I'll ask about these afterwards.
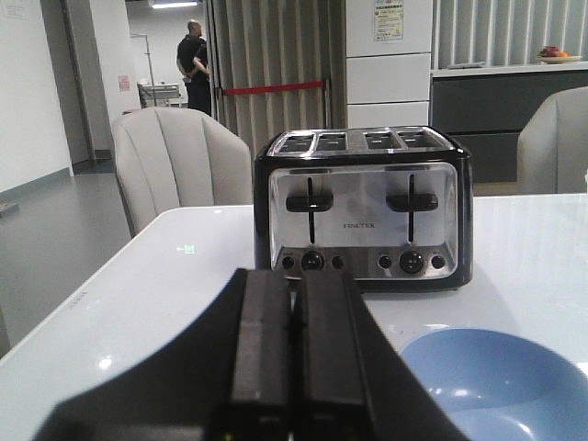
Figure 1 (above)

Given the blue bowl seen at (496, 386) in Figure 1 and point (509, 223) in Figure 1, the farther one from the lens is point (509, 223) in Figure 1.
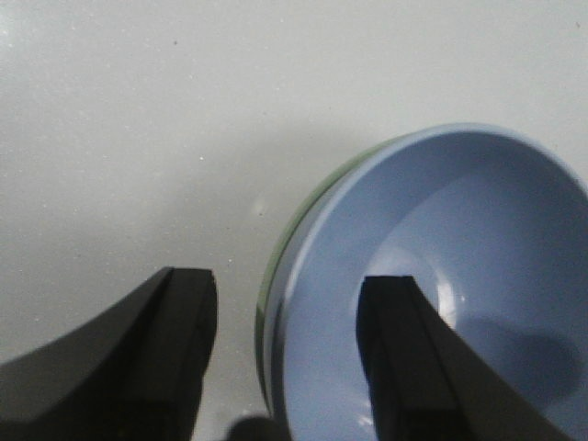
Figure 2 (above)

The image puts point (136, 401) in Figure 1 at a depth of 6.4 cm.
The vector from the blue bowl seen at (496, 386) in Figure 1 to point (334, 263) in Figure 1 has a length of 21.9 cm.
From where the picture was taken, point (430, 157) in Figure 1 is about 50.0 cm away.
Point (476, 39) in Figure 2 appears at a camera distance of 20.9 cm.
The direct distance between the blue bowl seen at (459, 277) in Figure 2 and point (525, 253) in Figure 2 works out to 2.7 cm.
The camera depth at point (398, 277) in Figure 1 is 52.5 cm.
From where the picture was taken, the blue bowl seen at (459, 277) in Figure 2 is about 18.8 cm away.
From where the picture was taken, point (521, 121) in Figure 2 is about 21.5 cm away.
